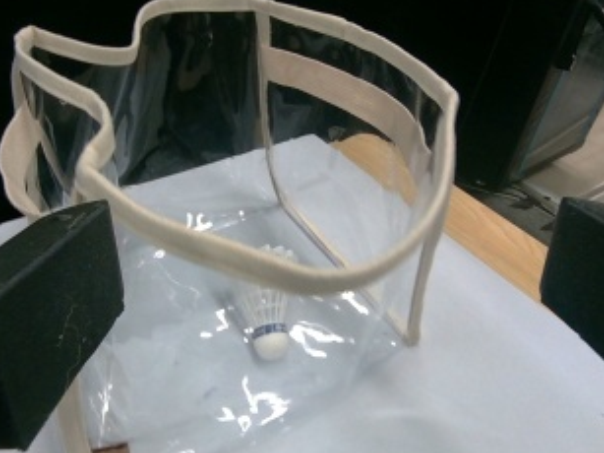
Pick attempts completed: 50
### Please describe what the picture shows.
A transparent bag with beige edging stands open on a white surface with a white shuttlecock visible through its clear side, while dark gripper jaws appear at the left and right edges.

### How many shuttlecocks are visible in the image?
One

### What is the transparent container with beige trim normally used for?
Holding and carrying items

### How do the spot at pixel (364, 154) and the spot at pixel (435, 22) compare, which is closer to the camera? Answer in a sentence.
Of the spot at pixel (364, 154) and the spot at pixel (435, 22), the one in front from the camera's view is the spot at pixel (364, 154).

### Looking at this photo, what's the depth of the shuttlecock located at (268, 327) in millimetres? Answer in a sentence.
The camera sees the shuttlecock located at (268, 327) at a depth of 339 mm.

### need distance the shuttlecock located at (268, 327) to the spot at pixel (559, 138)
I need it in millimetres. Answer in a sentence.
Measured in 3D, the distance from the shuttlecock located at (268, 327) to the spot at pixel (559, 138) is 1751 mm.

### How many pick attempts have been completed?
50 pick attempts

